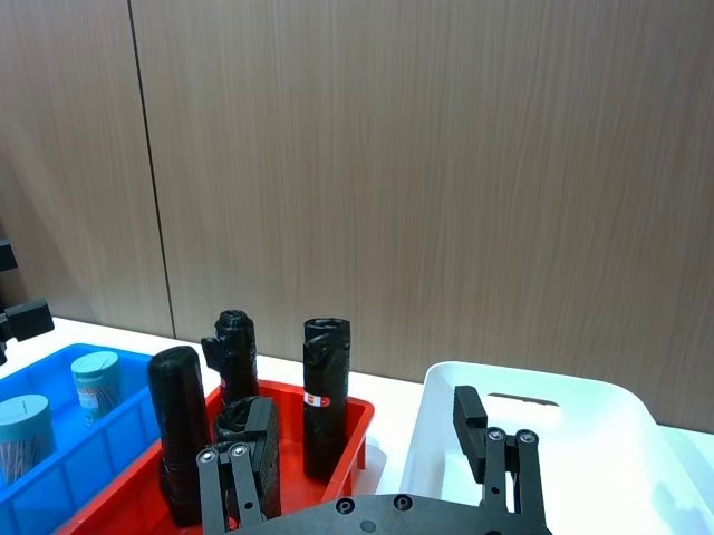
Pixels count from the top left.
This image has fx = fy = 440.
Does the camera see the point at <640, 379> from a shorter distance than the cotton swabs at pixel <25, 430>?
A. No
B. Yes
A
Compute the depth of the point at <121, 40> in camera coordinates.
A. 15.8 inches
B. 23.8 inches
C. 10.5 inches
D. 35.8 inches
B
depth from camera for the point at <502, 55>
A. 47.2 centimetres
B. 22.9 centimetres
A
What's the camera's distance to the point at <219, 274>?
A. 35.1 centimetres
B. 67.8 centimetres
B
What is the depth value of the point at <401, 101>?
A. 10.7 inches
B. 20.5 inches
B
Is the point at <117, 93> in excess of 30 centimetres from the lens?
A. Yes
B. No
A
